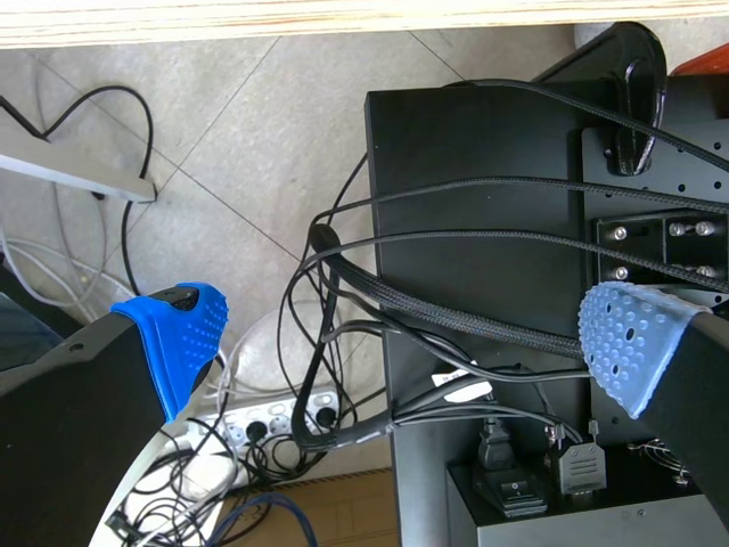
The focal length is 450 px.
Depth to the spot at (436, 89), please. 33.1cm.
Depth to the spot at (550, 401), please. 36.6cm.
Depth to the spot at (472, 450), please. 36.5cm.
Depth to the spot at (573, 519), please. 29.2cm.
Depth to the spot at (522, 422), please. 35.4cm.
